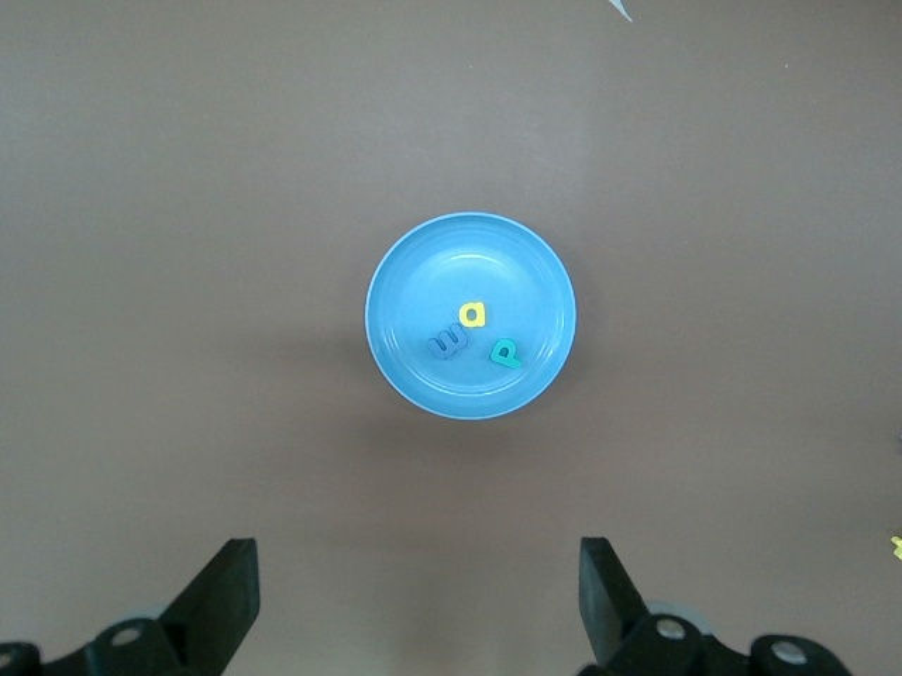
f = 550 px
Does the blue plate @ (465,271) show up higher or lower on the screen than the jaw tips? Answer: The blue plate @ (465,271) is higher in the image.
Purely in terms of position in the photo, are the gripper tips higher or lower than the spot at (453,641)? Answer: The gripper tips are higher in the photo.
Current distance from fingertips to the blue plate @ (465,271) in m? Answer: Around 0.383 m to the blue plate.
